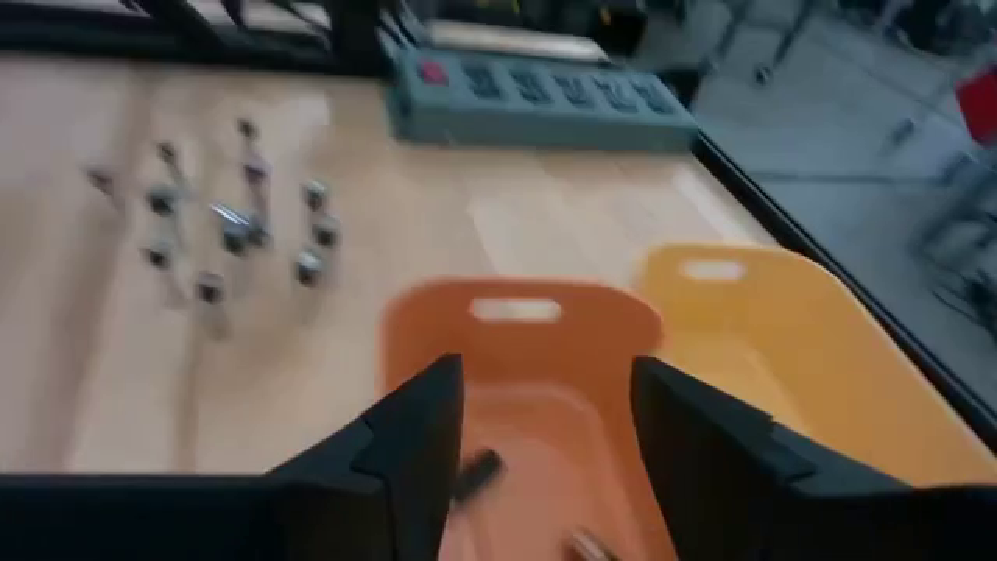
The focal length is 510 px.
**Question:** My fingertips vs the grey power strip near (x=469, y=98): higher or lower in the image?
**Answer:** lower

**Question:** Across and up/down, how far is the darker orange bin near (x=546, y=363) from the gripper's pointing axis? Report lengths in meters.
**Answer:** 0.014 to the right, 0.087 down

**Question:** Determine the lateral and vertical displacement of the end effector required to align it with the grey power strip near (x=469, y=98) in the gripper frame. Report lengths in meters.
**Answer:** 0.040 to the left, 0.052 up

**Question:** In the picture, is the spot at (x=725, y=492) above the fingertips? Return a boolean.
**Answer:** false

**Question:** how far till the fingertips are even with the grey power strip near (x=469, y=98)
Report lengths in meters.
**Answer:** 0.392

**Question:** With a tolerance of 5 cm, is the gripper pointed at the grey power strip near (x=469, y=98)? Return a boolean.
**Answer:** false

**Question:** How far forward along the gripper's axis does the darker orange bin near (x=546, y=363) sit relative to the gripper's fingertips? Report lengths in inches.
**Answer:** 6.1

